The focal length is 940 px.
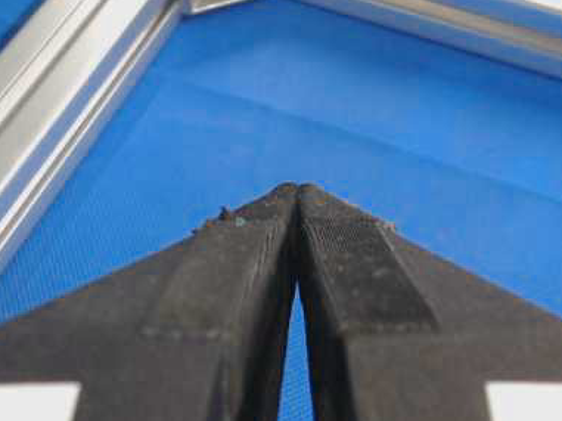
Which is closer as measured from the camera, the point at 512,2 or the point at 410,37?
the point at 512,2

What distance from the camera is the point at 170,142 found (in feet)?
0.957

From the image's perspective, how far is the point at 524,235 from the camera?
0.278m

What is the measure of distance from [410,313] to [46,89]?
211mm

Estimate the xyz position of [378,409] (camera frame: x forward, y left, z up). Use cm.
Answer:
(6.8, -0.7, -1.4)

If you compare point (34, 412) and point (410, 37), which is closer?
point (34, 412)

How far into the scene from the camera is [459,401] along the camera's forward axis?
6.8 centimetres

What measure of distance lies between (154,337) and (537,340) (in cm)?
3.0

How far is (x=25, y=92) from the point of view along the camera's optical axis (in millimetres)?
273

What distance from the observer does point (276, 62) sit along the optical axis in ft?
1.035

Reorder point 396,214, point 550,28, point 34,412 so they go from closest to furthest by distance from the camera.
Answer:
point 34,412
point 396,214
point 550,28

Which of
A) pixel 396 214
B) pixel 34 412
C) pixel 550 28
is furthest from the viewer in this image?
pixel 550 28

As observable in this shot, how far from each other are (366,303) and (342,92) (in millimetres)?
228

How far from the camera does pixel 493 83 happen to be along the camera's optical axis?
12.42 inches

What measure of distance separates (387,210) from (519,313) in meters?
0.201

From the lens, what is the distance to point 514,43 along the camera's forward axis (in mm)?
311

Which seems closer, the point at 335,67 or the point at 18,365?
the point at 18,365

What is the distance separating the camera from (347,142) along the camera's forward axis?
296 mm

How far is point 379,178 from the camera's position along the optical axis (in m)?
0.288

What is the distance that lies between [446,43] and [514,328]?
0.258m

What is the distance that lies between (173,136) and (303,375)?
0.090 meters

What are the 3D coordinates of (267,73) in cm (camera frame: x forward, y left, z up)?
(31.2, 0.4, 4.6)

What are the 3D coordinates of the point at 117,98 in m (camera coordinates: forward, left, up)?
(0.295, 0.052, 0.035)
